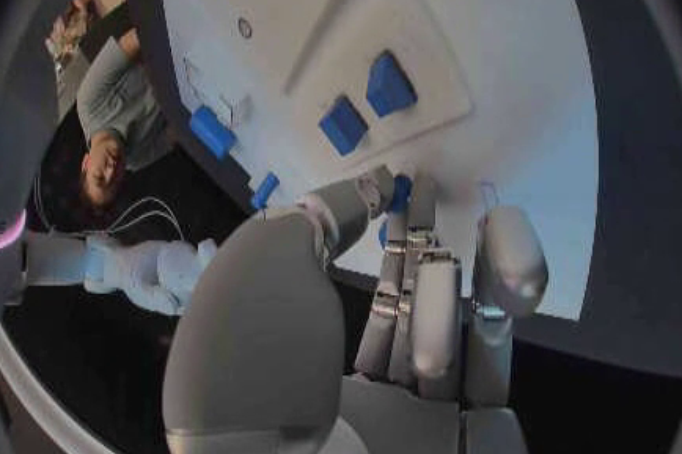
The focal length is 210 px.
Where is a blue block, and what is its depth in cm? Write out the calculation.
Location: (388, 90)
Edge pixels: (372, 63), (400, 109)
Apparent span = √((400 − 372)² + (109 − 63)²) = 54 px
Physical span ≈ 2.0 cm
Distance = focal length × physical span / apparent span = 210 × 2.0 / 54 = 7.8 cm
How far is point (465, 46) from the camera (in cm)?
6.1
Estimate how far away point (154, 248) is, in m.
0.312
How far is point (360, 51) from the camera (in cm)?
8.2
